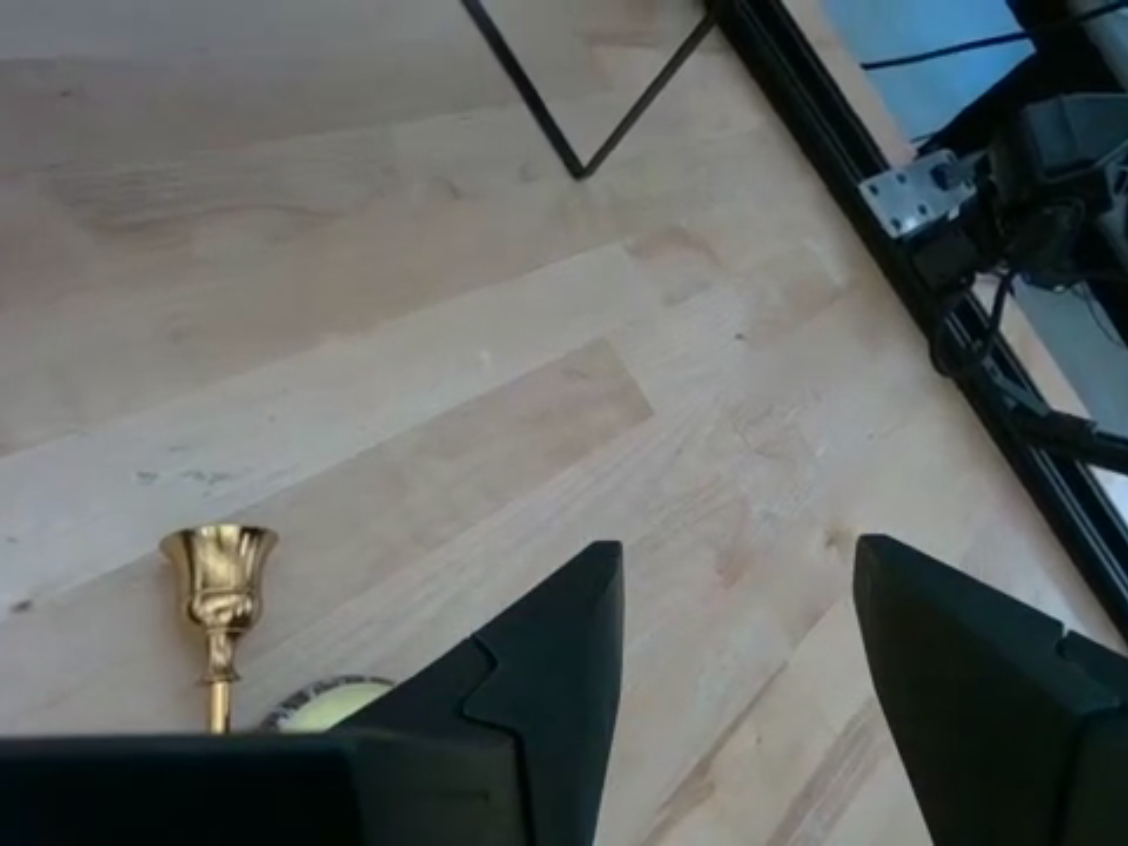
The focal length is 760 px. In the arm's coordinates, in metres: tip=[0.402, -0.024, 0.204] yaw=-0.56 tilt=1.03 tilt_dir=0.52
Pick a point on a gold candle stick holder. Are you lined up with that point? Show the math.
Gold candle stick holder: at (217, 553)
Where the gripper would land, going straight down: (315, 722)
Error right in the picture ≈ -0.045 m
Error up in the picture ≈ 0.042 m
Picture right, in the arm's axes = (cos(yaw), sin(yaw)) = (cos(-0.56), sin(-0.56)) = (0.847, -0.531)
Picture up, in the arm's axes = (-sin(yaw), cos(yaw)) = (0.531, 0.847)
Move = error right × picture right + error up × picture up = -0.045 × (0.847, -0.531) + 0.042 × (0.531, 0.847) = (-0.016, 0.059) m
Target = tip + move = (0.402, -0.024) + (-0.016, 0.059) = (0.386, 0.035) m
Distance to move = √((-0.016)² + 0.059²) = 0.061 m
Lined up (within 0.02 m)? 0.061 ≥ 0.02, so no
